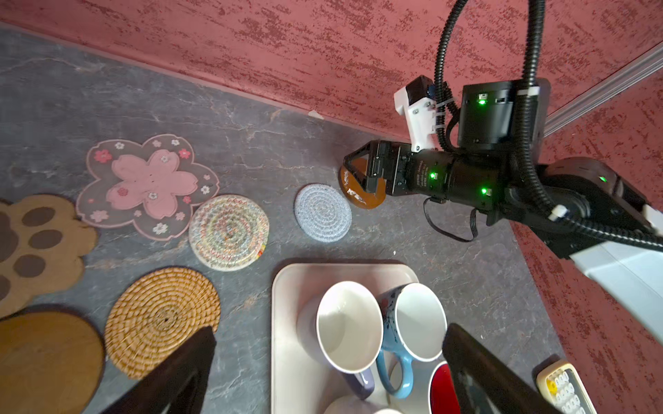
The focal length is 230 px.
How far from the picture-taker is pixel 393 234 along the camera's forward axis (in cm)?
46.9

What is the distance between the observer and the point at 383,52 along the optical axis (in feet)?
1.41

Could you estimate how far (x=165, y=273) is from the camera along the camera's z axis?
282 mm

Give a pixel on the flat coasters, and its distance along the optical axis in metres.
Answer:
(163,317), 0.263 metres

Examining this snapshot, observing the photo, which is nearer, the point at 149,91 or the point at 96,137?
the point at 96,137

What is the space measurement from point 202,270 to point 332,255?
0.631 ft

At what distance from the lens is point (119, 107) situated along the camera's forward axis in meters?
0.34

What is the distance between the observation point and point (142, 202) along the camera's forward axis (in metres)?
0.30

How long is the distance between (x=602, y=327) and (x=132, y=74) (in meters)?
1.07

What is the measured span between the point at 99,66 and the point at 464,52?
2.028 ft

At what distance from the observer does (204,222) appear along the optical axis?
324mm

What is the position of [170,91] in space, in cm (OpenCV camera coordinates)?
(-26.3, -17.7, 38.8)

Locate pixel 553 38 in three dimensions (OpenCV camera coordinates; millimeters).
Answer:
(424, -295, 440)

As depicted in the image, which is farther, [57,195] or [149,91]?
[149,91]

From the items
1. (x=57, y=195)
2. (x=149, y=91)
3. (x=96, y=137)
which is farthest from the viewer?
(x=149, y=91)

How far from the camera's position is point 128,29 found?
0.36m

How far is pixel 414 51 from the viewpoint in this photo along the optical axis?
434mm

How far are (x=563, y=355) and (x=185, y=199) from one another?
842mm
